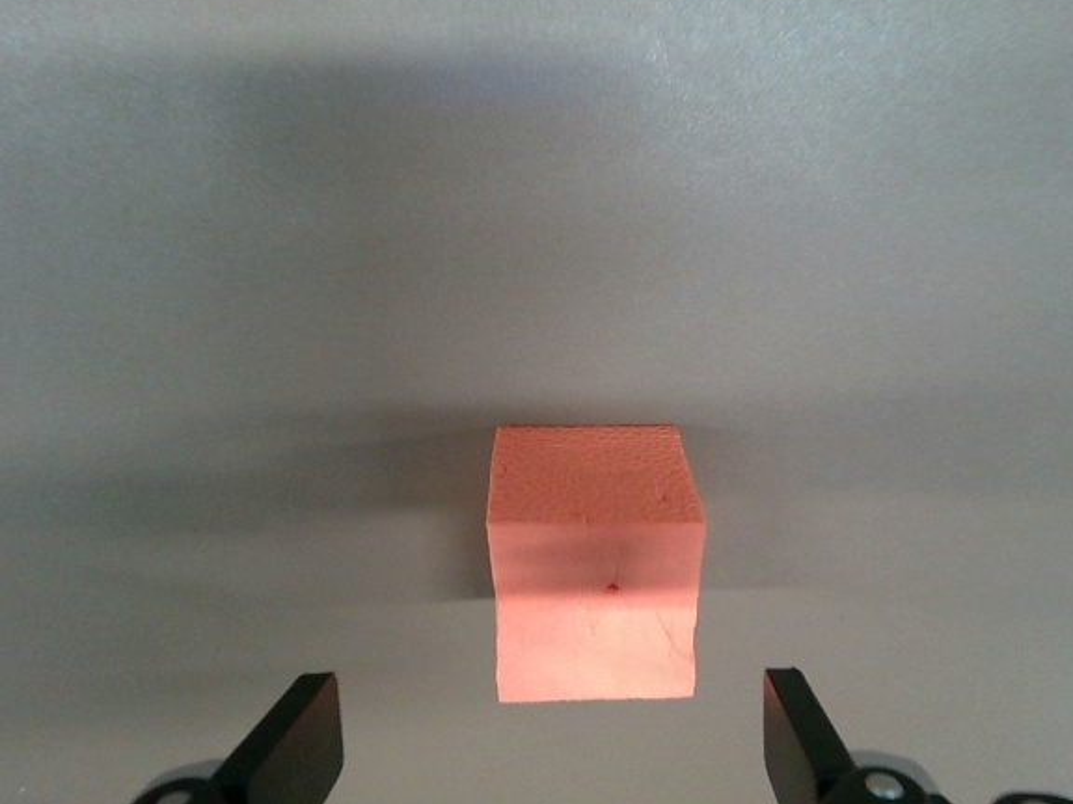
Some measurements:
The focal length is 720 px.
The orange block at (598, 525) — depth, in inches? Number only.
7.4
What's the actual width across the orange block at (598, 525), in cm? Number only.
5.5
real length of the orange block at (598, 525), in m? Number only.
0.083
